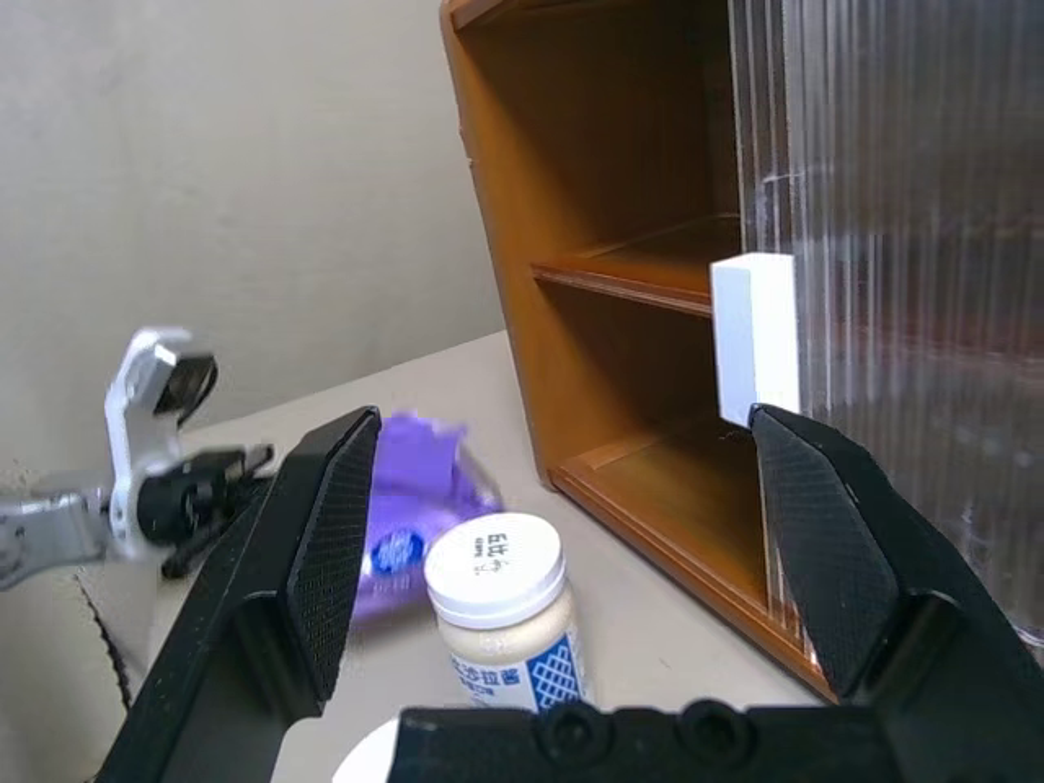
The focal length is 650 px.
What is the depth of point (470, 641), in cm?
24.3
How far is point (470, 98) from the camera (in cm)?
35.4
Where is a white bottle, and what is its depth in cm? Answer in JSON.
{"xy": [495, 571], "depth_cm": 24.6}
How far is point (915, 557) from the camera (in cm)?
7.1
